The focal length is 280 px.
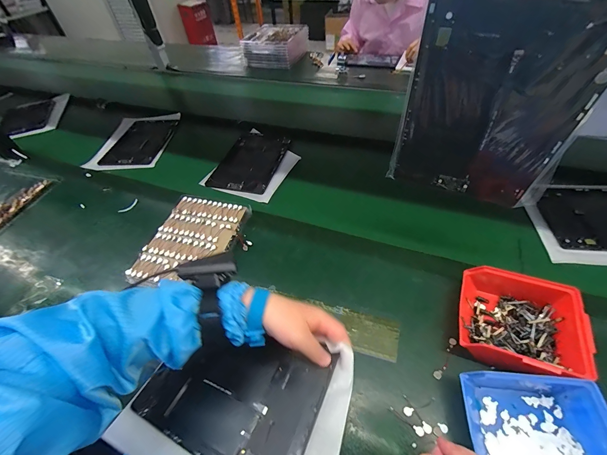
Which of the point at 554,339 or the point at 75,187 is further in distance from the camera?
the point at 75,187

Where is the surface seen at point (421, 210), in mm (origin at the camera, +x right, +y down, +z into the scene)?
(229, -33, 537)

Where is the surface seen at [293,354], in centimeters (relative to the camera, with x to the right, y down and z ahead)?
(-1.2, 15.8, 34.5)

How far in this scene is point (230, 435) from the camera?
0.980 ft

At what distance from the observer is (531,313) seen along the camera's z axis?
40.5 cm

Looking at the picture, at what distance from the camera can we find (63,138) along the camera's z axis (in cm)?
96.8

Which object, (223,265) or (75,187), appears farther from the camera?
(75,187)

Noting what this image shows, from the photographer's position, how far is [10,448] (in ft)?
0.597

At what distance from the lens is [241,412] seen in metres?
0.314

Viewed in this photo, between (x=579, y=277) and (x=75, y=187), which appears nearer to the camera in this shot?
(x=579, y=277)

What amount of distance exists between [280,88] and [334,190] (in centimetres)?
75.5

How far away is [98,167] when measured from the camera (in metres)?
0.768

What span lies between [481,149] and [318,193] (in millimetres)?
361

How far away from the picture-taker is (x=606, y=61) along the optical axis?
22.0 cm

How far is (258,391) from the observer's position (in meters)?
0.327

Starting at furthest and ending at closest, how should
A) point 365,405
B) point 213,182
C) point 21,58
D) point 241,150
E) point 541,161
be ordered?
point 21,58 → point 241,150 → point 213,182 → point 365,405 → point 541,161

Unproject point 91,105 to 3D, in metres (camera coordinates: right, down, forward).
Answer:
(-0.772, -0.446, 1.007)

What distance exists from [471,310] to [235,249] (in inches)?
16.11

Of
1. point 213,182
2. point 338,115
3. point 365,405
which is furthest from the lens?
point 338,115

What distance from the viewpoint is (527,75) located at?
9.66 inches

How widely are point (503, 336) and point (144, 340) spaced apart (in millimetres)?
459

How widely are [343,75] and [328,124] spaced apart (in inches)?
8.40

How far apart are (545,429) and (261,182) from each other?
62.4 centimetres
